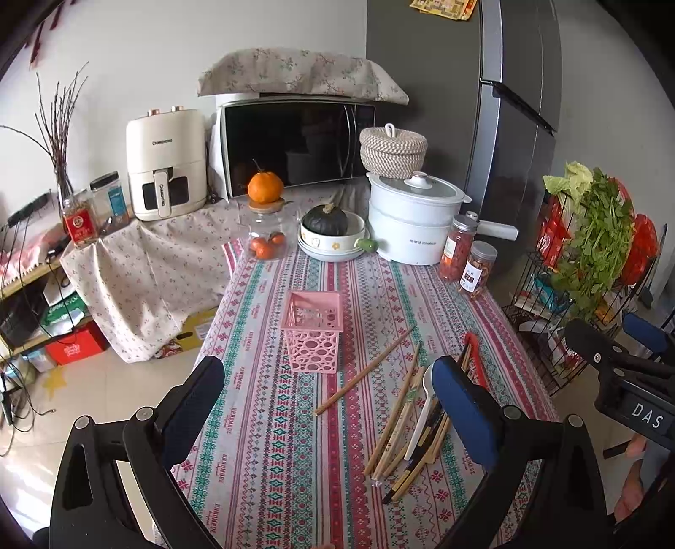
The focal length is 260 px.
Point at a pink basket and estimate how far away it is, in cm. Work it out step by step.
Location: (312, 315)
Endpoints: (311, 372), (312, 291)
Apparent size = √((312 - 311)² + (372 - 291)²) = 81 px
Physical size ≈ 12.0 cm
Distance = focal length × physical size / apparent size = 260 × 12.0 / 81 = 38.5 cm
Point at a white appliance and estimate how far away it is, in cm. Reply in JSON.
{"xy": [165, 143], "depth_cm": 48.0}
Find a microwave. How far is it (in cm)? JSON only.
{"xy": [301, 138], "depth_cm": 62.2}
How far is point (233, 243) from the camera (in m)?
0.709
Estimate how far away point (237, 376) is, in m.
0.358
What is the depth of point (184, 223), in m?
0.619
